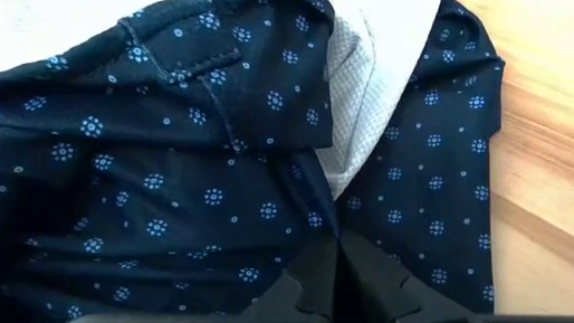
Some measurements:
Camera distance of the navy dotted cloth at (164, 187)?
Approximately 0.105 metres.
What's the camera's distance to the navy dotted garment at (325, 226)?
Approximately 0.104 metres.
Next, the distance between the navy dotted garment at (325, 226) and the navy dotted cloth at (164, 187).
Approximately 0.048 metres.
